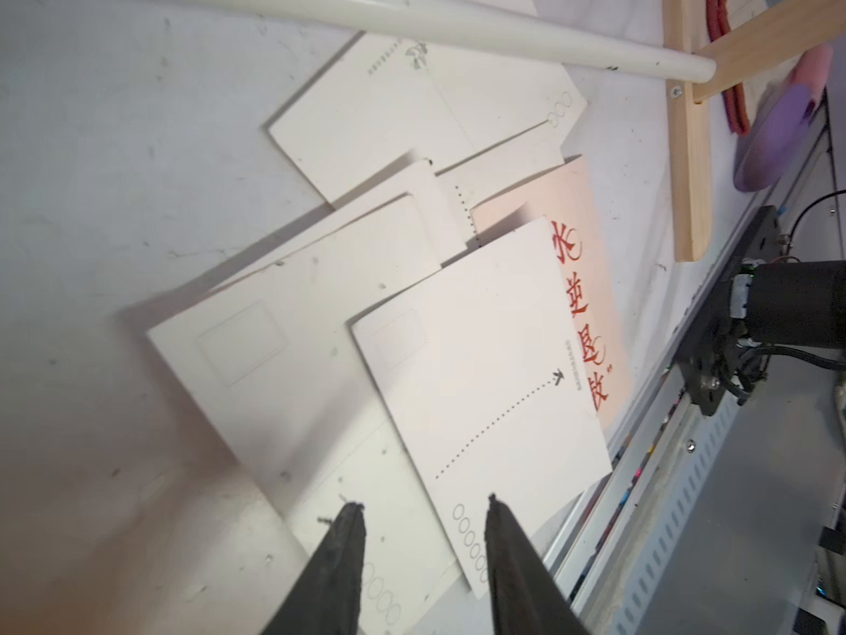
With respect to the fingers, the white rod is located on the right.
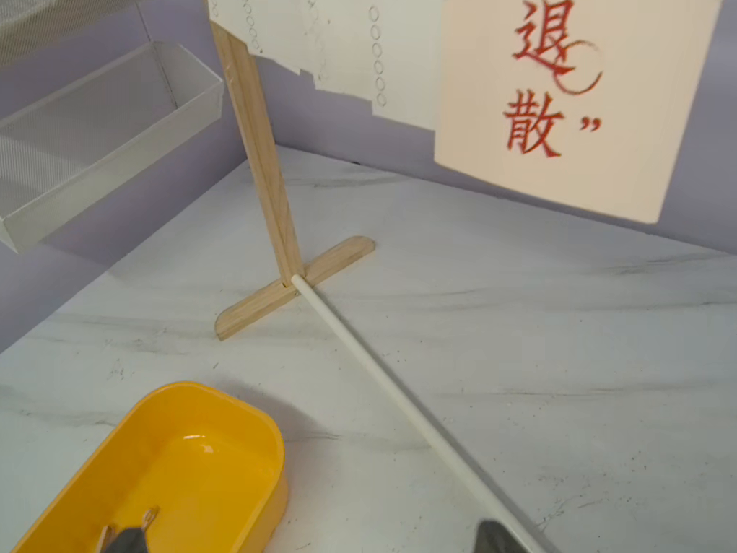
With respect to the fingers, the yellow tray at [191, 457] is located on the left.
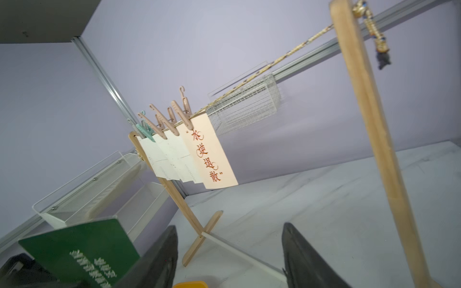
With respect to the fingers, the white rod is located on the right.
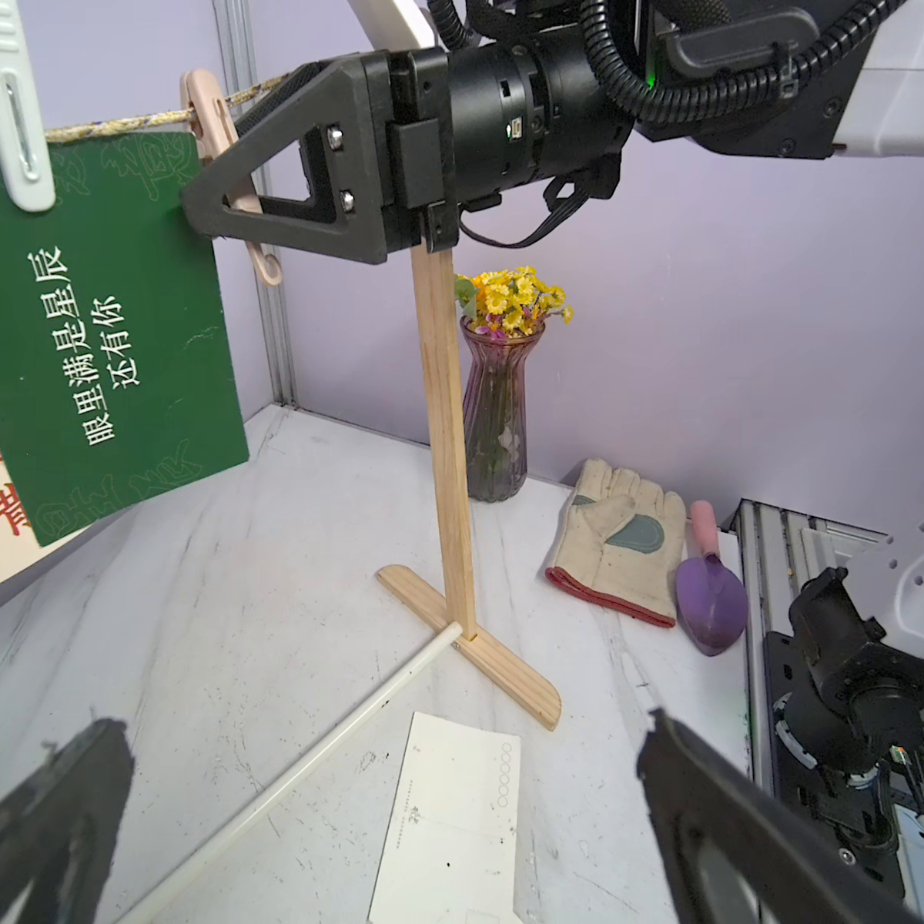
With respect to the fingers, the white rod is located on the left.
